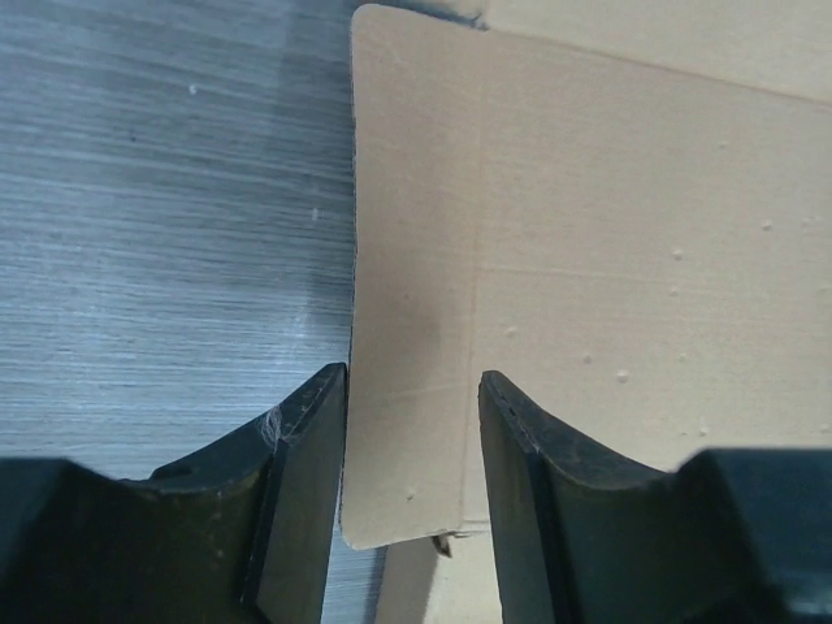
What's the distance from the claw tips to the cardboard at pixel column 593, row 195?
97 millimeters

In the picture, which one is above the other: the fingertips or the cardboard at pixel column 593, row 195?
the cardboard at pixel column 593, row 195

